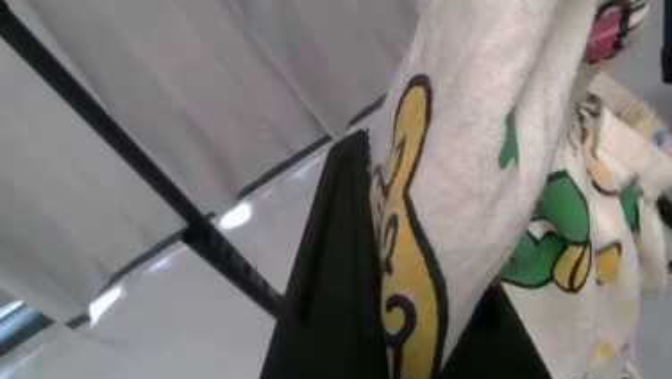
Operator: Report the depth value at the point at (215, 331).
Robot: Looks like 1.53 m.
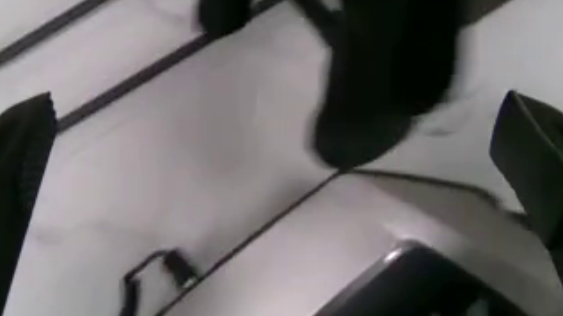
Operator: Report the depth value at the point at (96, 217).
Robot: Looks like 0.80 m.
